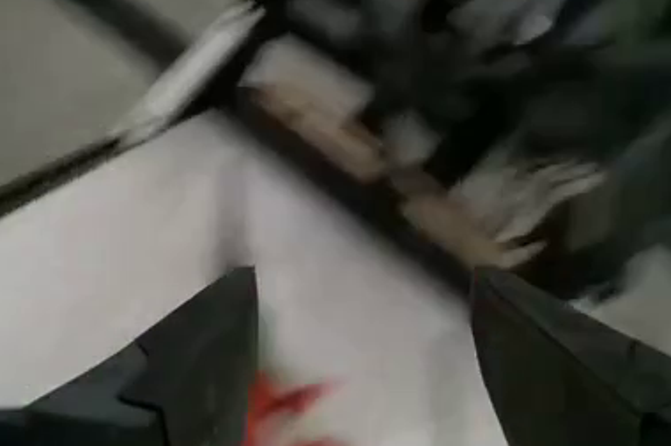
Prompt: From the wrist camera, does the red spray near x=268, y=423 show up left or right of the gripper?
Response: left

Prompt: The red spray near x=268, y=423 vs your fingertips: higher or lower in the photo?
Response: Lower

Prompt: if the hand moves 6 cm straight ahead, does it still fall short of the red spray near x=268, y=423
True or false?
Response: True

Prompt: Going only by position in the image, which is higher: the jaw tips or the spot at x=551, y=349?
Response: The jaw tips

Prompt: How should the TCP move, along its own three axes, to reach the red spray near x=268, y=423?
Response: 3.5 cm to the left; 16.8 cm down; 14.9 cm forward

